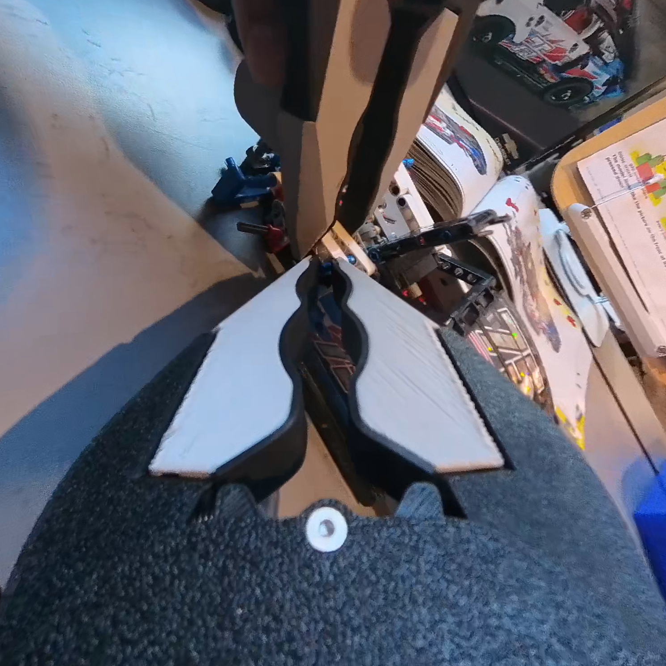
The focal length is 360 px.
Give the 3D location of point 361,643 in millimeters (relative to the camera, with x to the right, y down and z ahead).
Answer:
(3, 35, 46)

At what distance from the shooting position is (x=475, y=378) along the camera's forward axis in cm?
8.4

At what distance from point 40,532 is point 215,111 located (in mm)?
209

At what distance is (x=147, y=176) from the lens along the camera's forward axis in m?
0.156

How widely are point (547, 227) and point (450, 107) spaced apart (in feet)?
0.959

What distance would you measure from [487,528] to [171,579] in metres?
0.046

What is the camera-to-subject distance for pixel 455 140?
34.4cm

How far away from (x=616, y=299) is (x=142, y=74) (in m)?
0.538

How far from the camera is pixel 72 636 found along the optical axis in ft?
0.149

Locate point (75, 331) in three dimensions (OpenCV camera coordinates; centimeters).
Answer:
(-8.9, -0.2, 12.5)

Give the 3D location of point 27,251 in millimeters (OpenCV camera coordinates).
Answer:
(-105, -29, 121)

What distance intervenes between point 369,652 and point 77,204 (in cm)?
16.2

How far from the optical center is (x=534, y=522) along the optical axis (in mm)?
60

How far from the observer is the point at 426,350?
9.1cm

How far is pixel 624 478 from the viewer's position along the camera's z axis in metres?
0.434

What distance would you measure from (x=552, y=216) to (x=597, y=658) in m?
0.715

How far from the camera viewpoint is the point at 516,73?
485mm

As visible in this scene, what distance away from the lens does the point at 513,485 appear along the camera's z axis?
6.5 cm
